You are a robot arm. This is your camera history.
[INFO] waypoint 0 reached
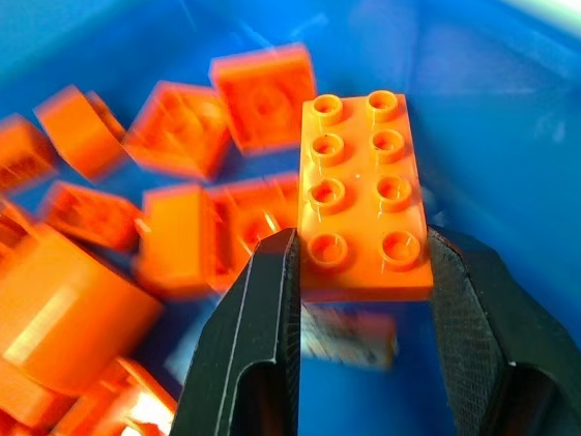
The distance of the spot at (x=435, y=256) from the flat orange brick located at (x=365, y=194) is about 2 cm.
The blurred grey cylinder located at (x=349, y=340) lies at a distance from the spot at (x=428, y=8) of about 8 cm.
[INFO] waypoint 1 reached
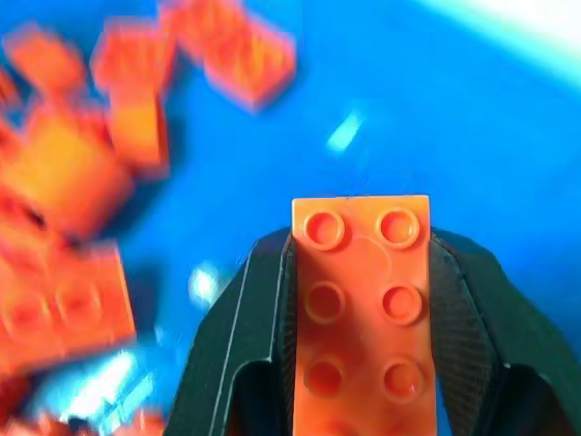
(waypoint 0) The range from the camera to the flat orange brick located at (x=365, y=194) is 10 cm.
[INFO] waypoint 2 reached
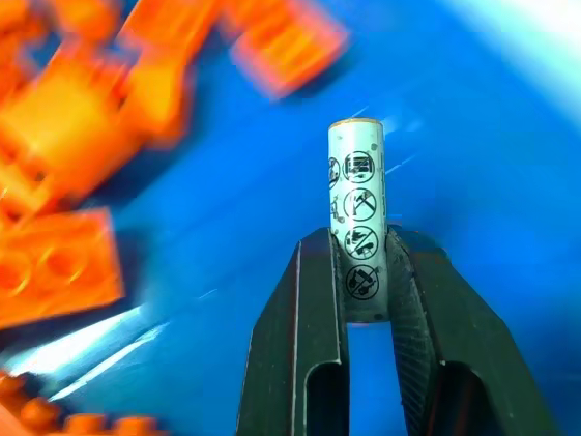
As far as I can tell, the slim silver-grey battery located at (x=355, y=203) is 9 cm from the camera.
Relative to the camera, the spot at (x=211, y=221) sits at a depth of 16 cm.
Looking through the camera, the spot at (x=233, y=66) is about 18 cm away.
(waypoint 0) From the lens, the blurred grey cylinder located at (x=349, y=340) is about 11 cm away.
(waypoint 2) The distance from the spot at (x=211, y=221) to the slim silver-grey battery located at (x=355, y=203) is 8 cm.
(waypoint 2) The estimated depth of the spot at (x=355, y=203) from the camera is 9 cm.
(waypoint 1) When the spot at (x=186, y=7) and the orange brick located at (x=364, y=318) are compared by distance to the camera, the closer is the orange brick located at (x=364, y=318).
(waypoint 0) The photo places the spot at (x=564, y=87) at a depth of 8 cm.
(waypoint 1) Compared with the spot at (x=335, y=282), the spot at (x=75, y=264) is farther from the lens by 6 cm.
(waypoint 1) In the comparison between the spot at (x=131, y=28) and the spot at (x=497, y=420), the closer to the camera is the spot at (x=497, y=420).
